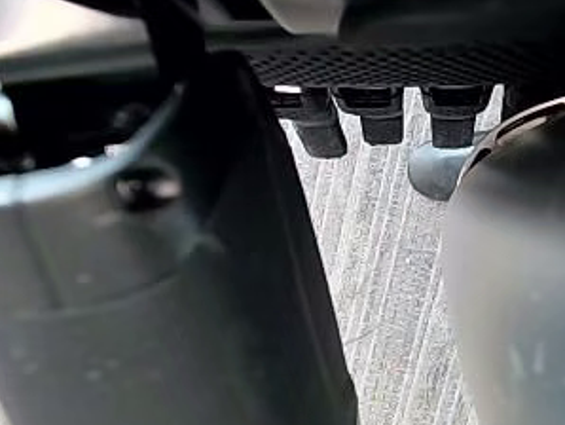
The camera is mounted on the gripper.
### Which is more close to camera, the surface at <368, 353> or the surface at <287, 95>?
the surface at <287, 95>

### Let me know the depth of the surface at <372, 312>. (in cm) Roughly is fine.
about 63 cm

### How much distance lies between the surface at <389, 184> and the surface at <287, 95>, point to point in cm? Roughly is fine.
about 52 cm

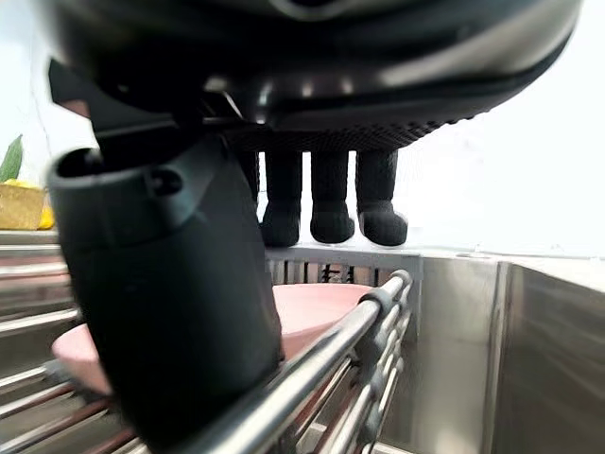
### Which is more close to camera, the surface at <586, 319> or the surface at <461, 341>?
the surface at <586, 319>

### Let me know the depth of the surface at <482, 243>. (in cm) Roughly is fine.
about 39 cm

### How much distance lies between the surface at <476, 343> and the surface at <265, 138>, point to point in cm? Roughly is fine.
about 25 cm

